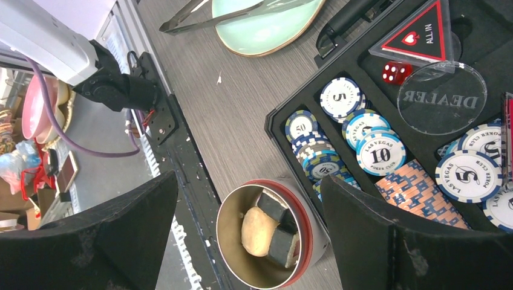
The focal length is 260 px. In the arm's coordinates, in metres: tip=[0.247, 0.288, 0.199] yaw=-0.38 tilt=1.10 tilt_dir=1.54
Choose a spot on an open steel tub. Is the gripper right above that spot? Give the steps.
Open steel tub: at (232, 254)
Spot straight below the gripper: (342, 179)
Gap right in the picture ≈ -0.115 m
Gap up in the picture ≈ -0.088 m
Picture right, in the arm's axes = (cos(yaw), sin(yaw)) = (cos(-0.38), sin(-0.38)) = (0.929, -0.371)
Picture up, in the arm's axes = (-sin(yaw), cos(yaw)) = (0.371, 0.929)
Move = gap right · picture right + gap up · picture up = -0.115 · (0.929, -0.371) + (-0.088) · (0.371, 0.929) = (-0.139, -0.039) m
Target = tip + move = (0.247, 0.288) + (-0.139, -0.039) = (0.108, 0.249) m
Length of the move = √((-0.139)² + (-0.039)²) = 0.144 m
Lined up (within 0.02 m)? 0.144 ≥ 0.02, so no
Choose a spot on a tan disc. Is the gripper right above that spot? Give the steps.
Tan disc: at (256, 231)
Spot straight below the gripper: (342, 179)
Gap right in the picture ≈ -0.085 m
Gap up in the picture ≈ -0.059 m
Picture right, in the arm's axes = (cos(yaw), sin(yaw)) = (cos(-0.38), sin(-0.38)) = (0.929, -0.371)
Picture up, in the arm's axes = (-sin(yaw), cos(yaw)) = (0.371, 0.929)
Move = gap right · picture right + gap up · picture up = -0.085 · (0.929, -0.371) + (-0.059) · (0.371, 0.929) = (-0.101, -0.023) m
Target = tip + move = (0.247, 0.288) + (-0.101, -0.023) = (0.146, 0.265) m
Length of the move = √((-0.101)² + (-0.023)²) = 0.104 m
Lined up (within 0.02 m)? 0.104 ≥ 0.02, so no
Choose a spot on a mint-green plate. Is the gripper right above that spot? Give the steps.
Mint-green plate: at (266, 30)
Spot straight below the gripper: (342, 179)
Gap right in the picture ≈ -0.087 m
Gap up in the picture ≈ 0.203 m
Picture right, in the arm's axes = (cos(yaw), sin(yaw)) = (cos(-0.38), sin(-0.38)) = (0.929, -0.371)
Picture up, in the arm's axes = (-sin(yaw), cos(yaw)) = (0.371, 0.929)
Move = gap right · picture right + gap up · picture up = -0.087 · (0.929, -0.371) + 0.203 · (0.371, 0.929) = (-0.006, 0.221) m
Target = tip + move = (0.247, 0.288) + (-0.006, 0.221) = (0.241, 0.509) m
Length of the move = √((-0.006)² + 0.221²) = 0.221 m
Lined up (within 0.02 m)? 0.221 ≥ 0.02, so no
